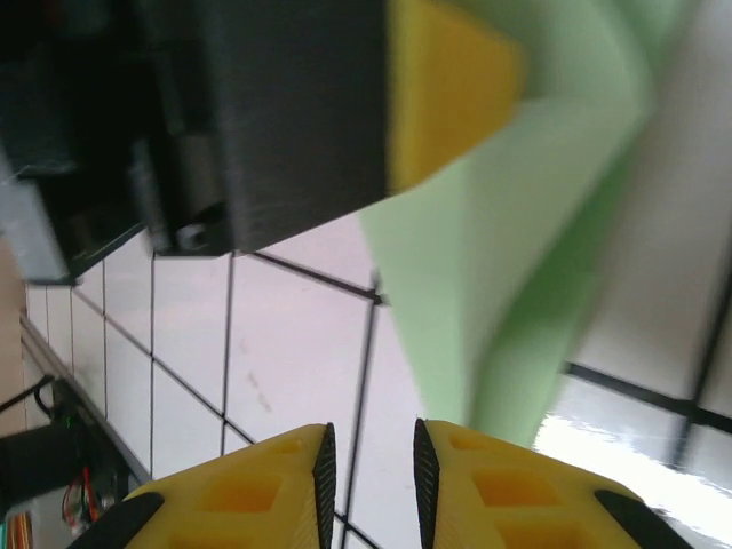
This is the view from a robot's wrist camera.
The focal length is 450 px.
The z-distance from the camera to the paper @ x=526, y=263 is 0.127 metres.
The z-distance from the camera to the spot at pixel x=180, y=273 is 0.276 metres.
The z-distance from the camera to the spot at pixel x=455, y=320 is 0.145 metres.
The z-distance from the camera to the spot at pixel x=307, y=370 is 0.199 metres.
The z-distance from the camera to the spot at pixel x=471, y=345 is 0.141 metres.
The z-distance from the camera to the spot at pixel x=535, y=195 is 0.123 metres.
